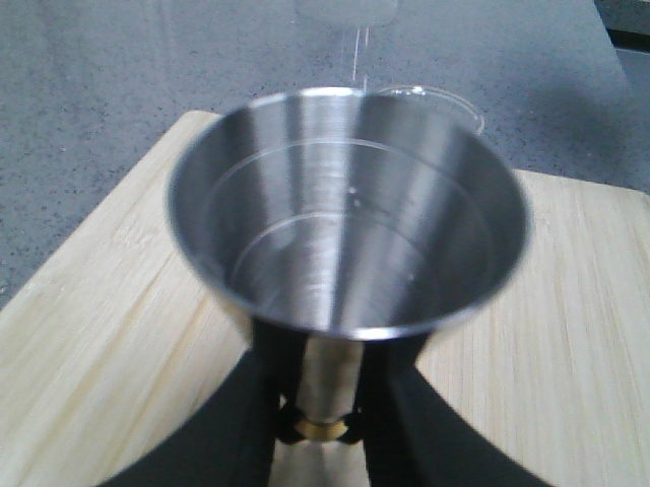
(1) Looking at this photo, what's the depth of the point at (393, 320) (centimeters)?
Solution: It's 9.2 cm away.
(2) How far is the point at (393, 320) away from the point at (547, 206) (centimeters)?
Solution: About 20.4 cm apart.
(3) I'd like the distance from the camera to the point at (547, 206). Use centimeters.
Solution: 26.5 cm.
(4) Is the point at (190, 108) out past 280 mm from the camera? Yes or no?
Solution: yes
